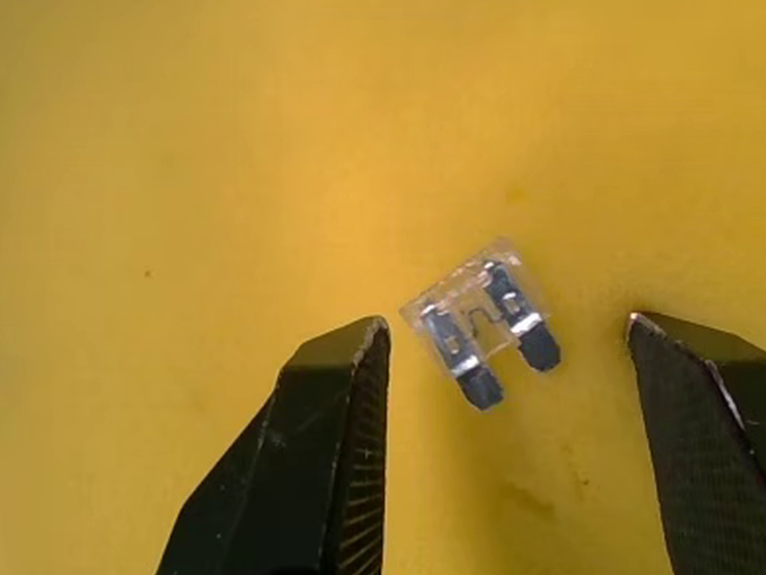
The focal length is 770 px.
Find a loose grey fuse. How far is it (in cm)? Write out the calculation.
Pixel: (487, 329)
Edges: (440, 361), (533, 300)
Size in pixels = sqrt((533 - 440)**2 + (361 - 300)**2) = 111 px
Physical size ~ 1.6 cm
Depth = focal length * physical size / size in pixels = 770 * 1.6 / 111 = 11.1 cm
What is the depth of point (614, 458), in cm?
9.9
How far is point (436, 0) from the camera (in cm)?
12.1
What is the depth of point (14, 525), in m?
0.15
